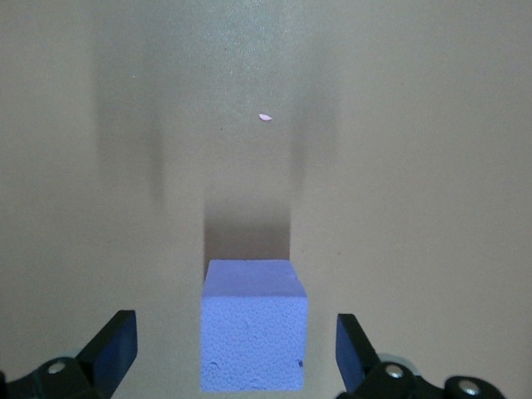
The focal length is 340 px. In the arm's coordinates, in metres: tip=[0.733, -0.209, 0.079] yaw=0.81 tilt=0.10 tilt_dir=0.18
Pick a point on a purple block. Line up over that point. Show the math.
Purple block: pixel (254, 302)
Going straight down, the gripper lands at: (236, 309)
Offset right in the image ~ 0.010 m
Offset up in the image ~ 0.003 m
Image right, in the arm's axes = (cos(yaw), sin(yaw)) = (cos(0.81), sin(0.81)) = (0.689, 0.724)
Image up, in the arm's axes = (-sin(yaw), cos(yaw)) = (-0.724, 0.689)
Move = offset right * image right + offset up * image up = 0.010 * (0.689, 0.724) + 0.003 * (-0.724, 0.689) = (0.005, 0.009) m
Target = tip + move = (0.733, -0.209) + (0.005, 0.009) = (0.738, -0.200) m
Distance to move = sqrt(0.005**2 + 0.009**2) = 0.010 m
Lined up before moving (within 0.02 m)? 0.010 < 0.02, so yes
